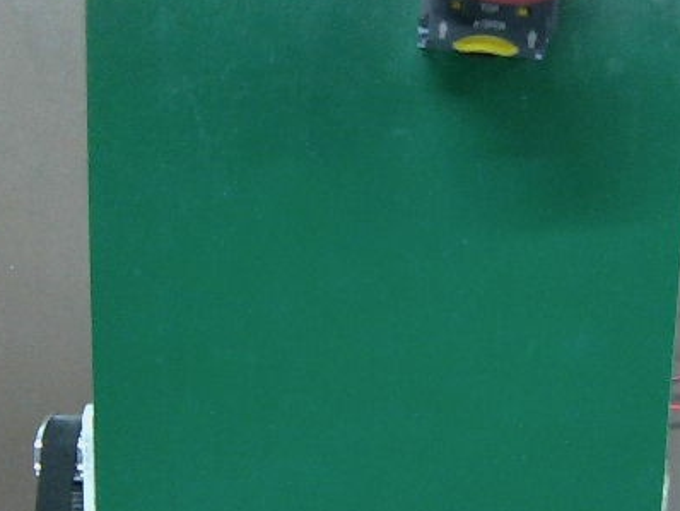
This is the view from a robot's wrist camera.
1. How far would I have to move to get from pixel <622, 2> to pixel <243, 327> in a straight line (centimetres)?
12.2 centimetres
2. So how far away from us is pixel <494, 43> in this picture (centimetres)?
17.6 centimetres
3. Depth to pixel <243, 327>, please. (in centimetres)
20.1 centimetres
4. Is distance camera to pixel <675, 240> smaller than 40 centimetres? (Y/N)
Y
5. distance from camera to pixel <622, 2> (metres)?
0.185 metres
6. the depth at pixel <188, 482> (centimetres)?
20.6 centimetres
